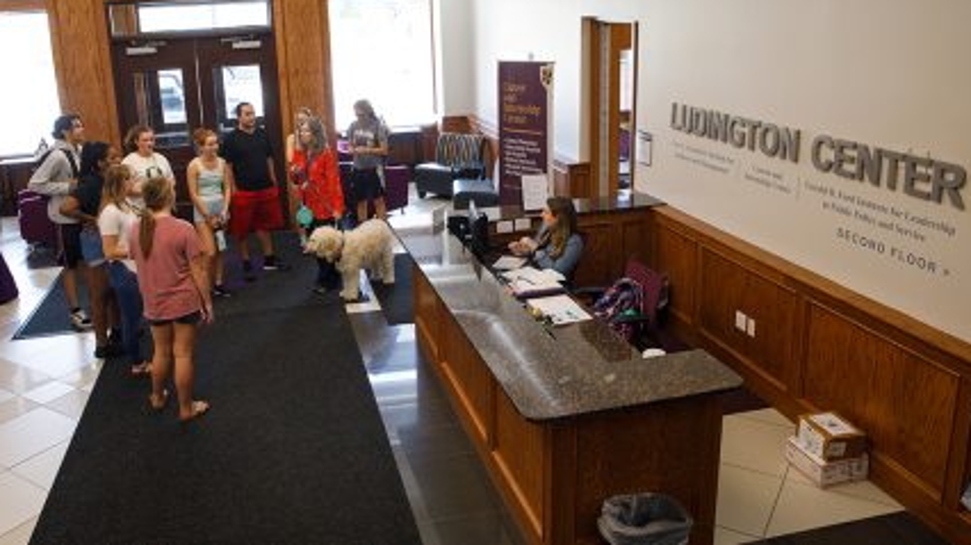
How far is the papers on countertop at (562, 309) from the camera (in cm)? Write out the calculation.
Edges: (526, 300), (592, 317)
True size ≈ 35.9 cm
Apparent size = √((592 - 526)² + (317 - 300)²) = 68 px
Focal length ≈ 810 px
Depth = focal length × true size / apparent size = 810 × 35.9 / 68 = 427.6 cm
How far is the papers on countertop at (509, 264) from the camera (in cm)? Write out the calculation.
Edges: (493, 263), (527, 263)
True size ≈ 22.1 cm
Apparent size = 527 - 493 = 34 px
Depth = focal length × true size / apparent size = 810 × 22.1 / 34 = 526.5 cm
